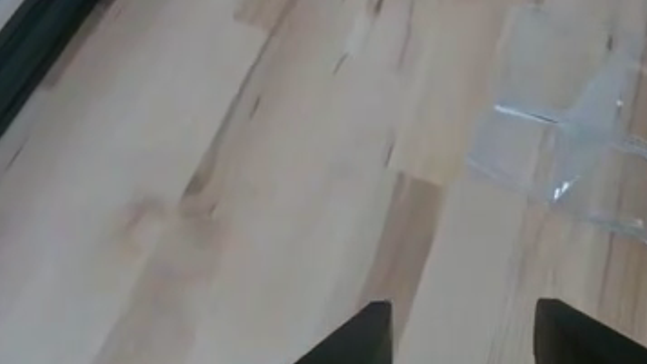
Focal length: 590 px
(1) camera to the point at x=236, y=87 distance pls
Solution: Approx. 34.8 centimeters
(2) Is the point at x=305, y=35 more than 90 centimeters from where the picture was taken?
Solution: No
(3) Need depth of the point at x=111, y=205 from the camera.
Solution: Approx. 31.5 centimeters
(4) Is the point at x=78, y=294 farther from the camera than the point at x=151, y=104?
Solution: No
(5) Work out how far the point at x=19, y=178 is from the camera's viewpoint.
Solution: Approx. 31.9 centimeters
(6) How much distance lies between the point at x=19, y=178 and the point at x=305, y=35, point to point?
Solution: Approx. 17.2 centimeters
(7) Tell me the distance between the camera and the point at x=533, y=218.
Solution: Approx. 32.2 centimeters
